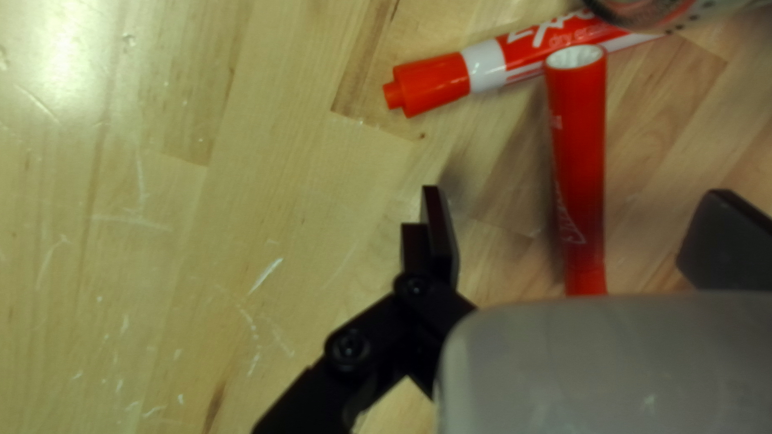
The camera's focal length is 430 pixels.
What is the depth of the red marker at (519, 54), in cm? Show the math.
True size ~ 1.5 cm
Opposite edges: (512, 33), (527, 78)
Apparent size = sqrt((527 - 512)**2 + (78 - 33)**2) = 47 px
Distance from the camera = focal length * true size / apparent size = 430 * 1.5 / 47 = 13.7 cm
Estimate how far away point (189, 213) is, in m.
0.17
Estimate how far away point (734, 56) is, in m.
0.17
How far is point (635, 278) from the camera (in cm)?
21.1
